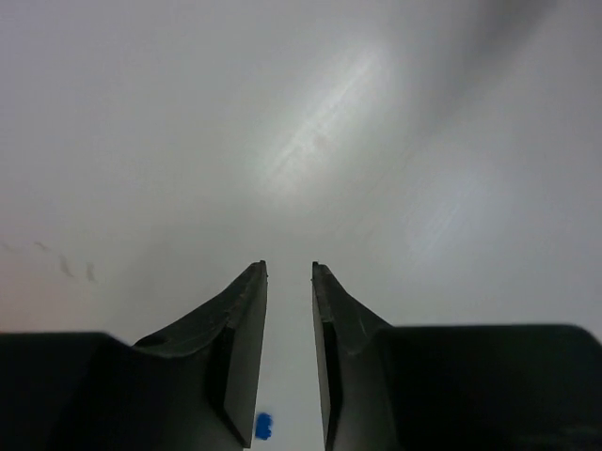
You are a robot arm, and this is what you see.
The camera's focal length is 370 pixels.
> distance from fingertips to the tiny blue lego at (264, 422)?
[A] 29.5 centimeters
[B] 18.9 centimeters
B
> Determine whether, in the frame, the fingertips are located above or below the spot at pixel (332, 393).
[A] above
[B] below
A
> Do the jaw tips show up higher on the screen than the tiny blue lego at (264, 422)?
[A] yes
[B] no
A
